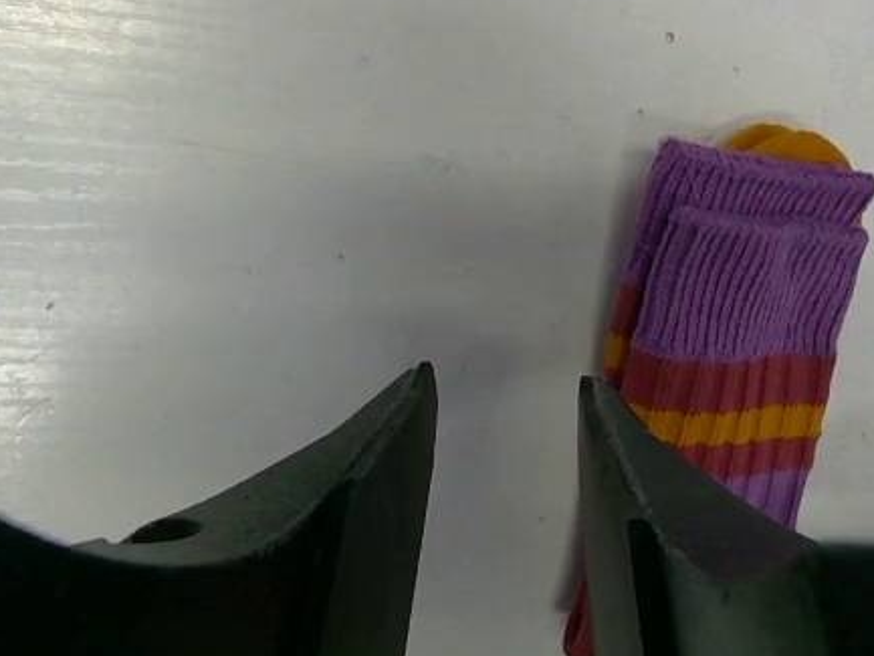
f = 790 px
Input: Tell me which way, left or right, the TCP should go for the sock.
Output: right
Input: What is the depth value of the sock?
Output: about 22.1 cm
